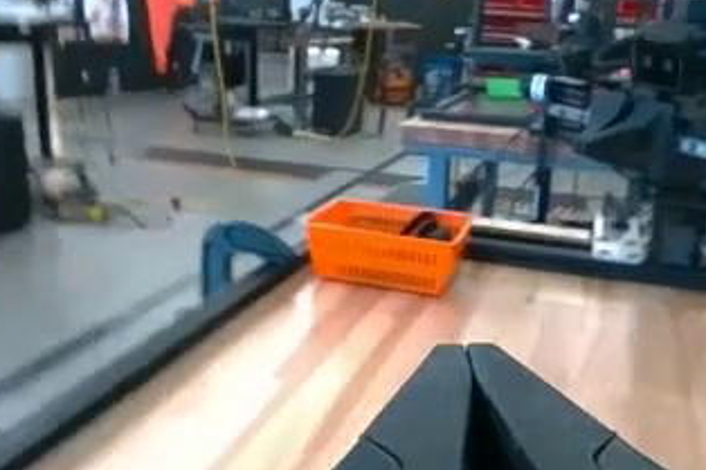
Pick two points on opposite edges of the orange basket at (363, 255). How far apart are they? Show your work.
Real size: about 14.5 cm
Opposite edges: (309, 236), (463, 256)
Size in pixels = sqrt((463 - 309)^2 + (256 - 236)^2) = 155 px
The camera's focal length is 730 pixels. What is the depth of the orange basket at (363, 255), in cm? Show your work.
Distance from the camera = focal length * real size / size in pixels = 730 * 14.5 / 155 = 68.3 cm
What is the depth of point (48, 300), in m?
2.793
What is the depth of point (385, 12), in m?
5.188
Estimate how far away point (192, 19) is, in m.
5.258
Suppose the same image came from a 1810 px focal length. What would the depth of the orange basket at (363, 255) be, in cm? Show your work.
Distance from the camera = focal length * real size / size in pixels = 1810 * 14.5 / 155 = 169.3 cm
